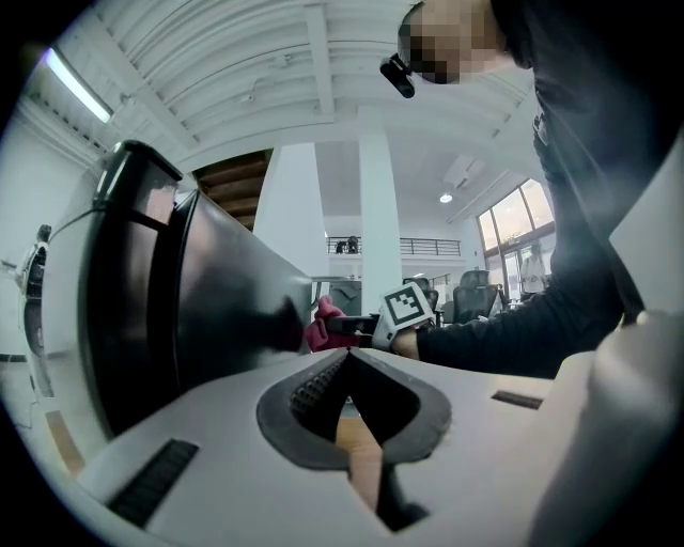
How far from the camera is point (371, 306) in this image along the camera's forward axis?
855mm

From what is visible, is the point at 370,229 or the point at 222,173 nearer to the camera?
the point at 370,229

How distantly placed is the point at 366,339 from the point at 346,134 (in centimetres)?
177.4

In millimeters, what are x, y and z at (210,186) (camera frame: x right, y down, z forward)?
(-2056, -1267, 1859)

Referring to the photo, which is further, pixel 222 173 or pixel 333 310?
pixel 222 173

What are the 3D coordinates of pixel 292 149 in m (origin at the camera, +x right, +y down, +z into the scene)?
(-0.660, -1.498, 1.673)

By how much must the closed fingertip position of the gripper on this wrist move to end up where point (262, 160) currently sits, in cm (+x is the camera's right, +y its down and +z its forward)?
(-103.2, -139.7, 152.6)

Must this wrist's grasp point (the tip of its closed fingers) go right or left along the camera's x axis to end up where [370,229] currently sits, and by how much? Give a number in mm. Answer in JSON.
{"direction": "right", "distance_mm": 138}

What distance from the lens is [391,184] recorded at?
98.8 centimetres

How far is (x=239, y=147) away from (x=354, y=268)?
588.7cm

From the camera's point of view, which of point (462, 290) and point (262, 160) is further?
point (262, 160)

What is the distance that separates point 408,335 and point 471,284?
5.216 ft

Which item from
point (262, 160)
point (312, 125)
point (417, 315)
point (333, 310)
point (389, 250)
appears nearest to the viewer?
point (417, 315)

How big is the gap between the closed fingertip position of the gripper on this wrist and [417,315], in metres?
0.16

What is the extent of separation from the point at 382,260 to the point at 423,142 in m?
1.45

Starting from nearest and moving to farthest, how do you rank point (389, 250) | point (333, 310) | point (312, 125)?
point (333, 310) < point (389, 250) < point (312, 125)

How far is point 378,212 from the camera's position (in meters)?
0.95

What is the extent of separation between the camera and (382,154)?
1.04 m

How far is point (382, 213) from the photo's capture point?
0.95 metres

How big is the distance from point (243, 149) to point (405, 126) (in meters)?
1.70

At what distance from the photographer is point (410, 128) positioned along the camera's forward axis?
3.876 ft

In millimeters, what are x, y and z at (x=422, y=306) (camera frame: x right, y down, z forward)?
(123, 58, 240)

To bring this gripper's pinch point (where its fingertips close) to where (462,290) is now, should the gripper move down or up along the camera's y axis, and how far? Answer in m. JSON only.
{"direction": "down", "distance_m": 0.145}

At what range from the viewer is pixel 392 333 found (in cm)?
23.4

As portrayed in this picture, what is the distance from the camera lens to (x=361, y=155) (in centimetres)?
104.6

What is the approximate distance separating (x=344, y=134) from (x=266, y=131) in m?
0.78

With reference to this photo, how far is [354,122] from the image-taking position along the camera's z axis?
117.8 cm
